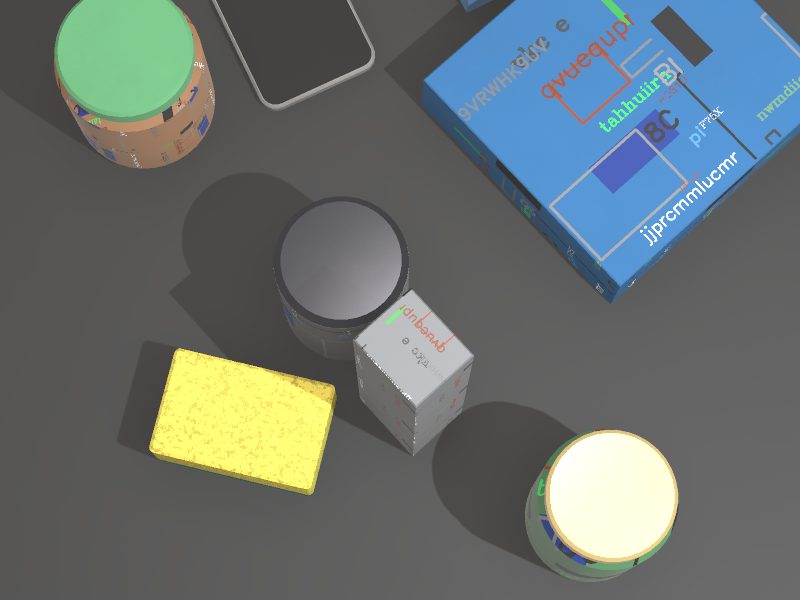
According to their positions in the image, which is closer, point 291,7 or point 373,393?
point 373,393

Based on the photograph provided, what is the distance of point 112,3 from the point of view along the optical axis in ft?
3.596

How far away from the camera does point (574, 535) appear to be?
1.010m

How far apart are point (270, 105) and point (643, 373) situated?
0.909ft

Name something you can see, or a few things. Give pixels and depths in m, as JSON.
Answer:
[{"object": "sponge", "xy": [244, 422], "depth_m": 1.111}, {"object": "can", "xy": [339, 272], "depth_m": 1.058}]

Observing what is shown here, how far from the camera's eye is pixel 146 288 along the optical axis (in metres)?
1.169

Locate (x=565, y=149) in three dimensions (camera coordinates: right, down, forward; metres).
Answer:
(0.096, -0.087, 1.133)

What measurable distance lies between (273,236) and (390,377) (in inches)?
9.38

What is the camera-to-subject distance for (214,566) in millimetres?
1135

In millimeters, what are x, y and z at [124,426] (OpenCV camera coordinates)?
(-163, 75, 1152)

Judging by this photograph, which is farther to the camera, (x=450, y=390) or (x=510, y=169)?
(x=510, y=169)

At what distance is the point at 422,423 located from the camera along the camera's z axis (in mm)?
1040

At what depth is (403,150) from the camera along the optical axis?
3.892 feet

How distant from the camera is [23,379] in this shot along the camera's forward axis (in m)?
1.157

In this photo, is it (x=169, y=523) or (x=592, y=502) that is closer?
(x=592, y=502)

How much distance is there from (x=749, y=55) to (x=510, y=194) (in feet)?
0.533

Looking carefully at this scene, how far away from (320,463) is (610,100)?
0.271 meters

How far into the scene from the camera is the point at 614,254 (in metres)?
1.121
